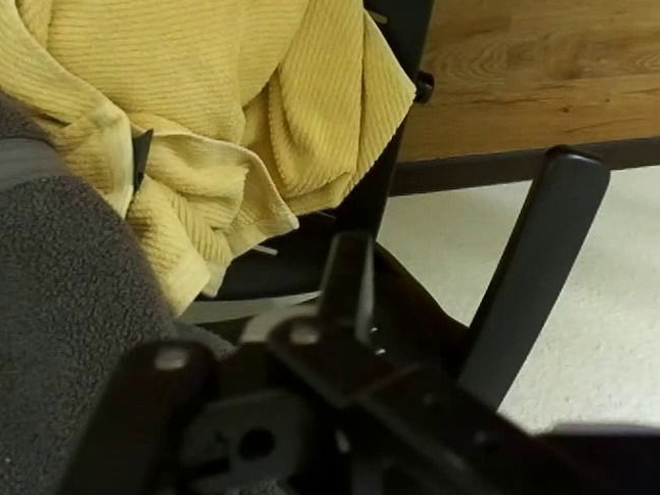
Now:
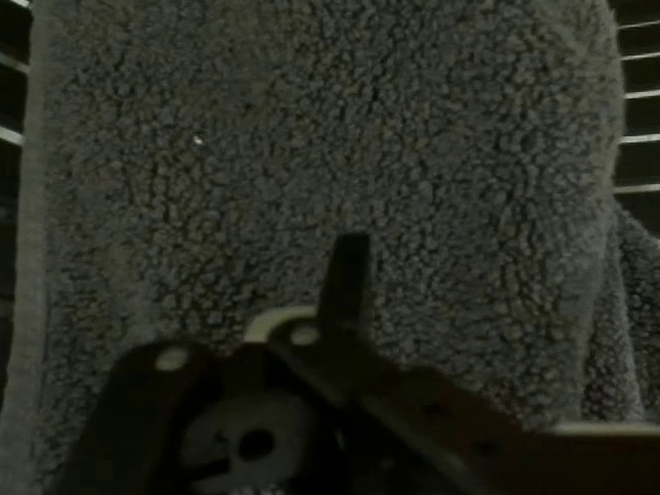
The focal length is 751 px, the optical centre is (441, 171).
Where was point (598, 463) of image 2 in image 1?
on the gripper
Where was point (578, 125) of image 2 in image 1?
hidden
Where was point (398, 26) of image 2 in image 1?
hidden
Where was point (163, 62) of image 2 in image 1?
out of view
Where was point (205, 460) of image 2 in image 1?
on the gripper
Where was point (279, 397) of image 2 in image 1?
on the gripper
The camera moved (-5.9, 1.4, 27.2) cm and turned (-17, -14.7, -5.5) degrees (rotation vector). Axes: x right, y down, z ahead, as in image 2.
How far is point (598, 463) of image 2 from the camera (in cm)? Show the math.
In image 1: it moves with the camera, so can't triangulate
Depth by eye ≈ 8.1 cm
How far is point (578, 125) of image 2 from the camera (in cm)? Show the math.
In image 1: hidden, so can't triangulate
Depth by eye ≈ 18.9 cm
